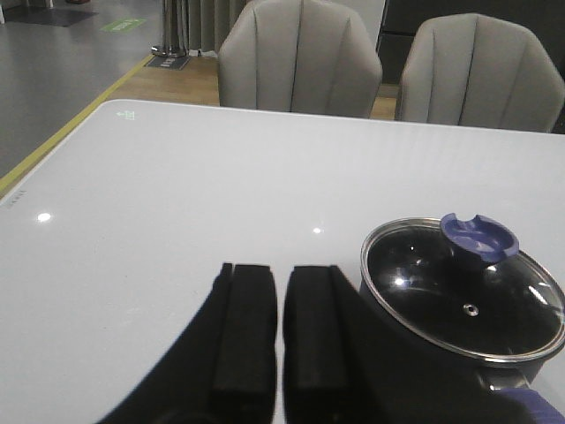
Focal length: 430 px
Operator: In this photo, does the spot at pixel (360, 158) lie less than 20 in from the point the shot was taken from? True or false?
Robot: False.
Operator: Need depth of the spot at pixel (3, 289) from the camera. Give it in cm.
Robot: Roughly 43.8 cm.
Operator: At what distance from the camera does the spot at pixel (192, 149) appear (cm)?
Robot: Roughly 73.0 cm.
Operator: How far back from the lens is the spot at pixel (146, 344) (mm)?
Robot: Roughly 397 mm.
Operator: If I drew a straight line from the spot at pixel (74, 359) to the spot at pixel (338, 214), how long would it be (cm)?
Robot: Roughly 36.3 cm.
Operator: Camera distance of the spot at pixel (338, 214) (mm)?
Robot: Roughly 606 mm.
